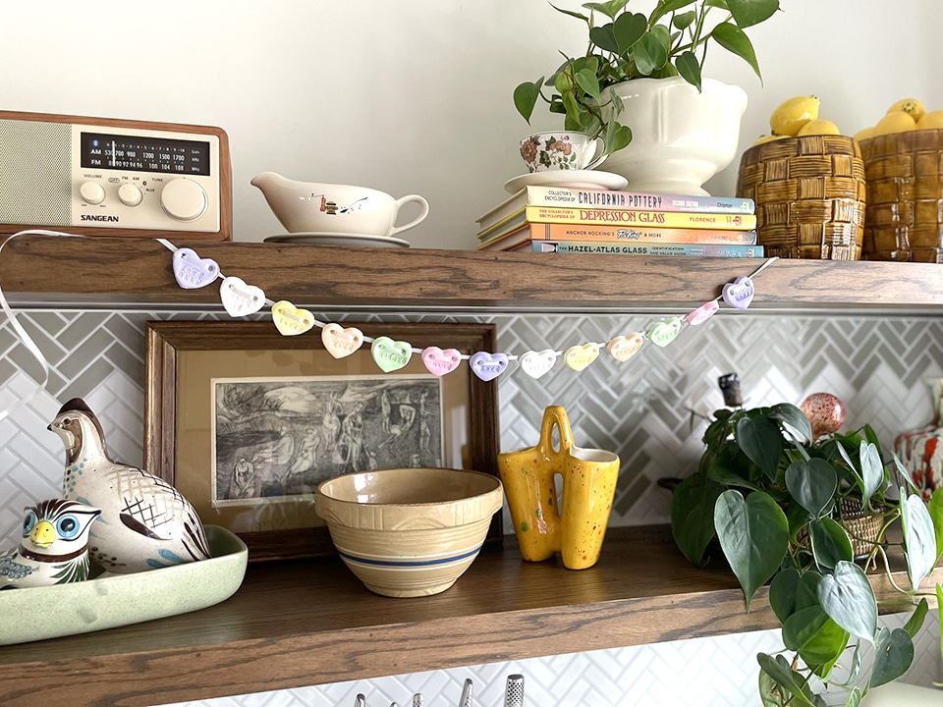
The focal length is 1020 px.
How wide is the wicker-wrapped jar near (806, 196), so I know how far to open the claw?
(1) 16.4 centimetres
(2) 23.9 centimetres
(1) 16.4 centimetres
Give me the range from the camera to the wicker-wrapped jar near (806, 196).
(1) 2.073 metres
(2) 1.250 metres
(2) 1.250 metres
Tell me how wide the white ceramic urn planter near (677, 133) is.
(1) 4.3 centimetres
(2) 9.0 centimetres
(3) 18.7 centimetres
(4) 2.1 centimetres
(3) 18.7 centimetres
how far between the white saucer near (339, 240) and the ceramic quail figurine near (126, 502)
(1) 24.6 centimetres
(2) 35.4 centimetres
(2) 35.4 centimetres
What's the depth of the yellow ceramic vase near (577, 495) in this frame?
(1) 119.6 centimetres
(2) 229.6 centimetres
(1) 119.6 centimetres
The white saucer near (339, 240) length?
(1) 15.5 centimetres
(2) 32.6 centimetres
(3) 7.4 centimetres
(1) 15.5 centimetres
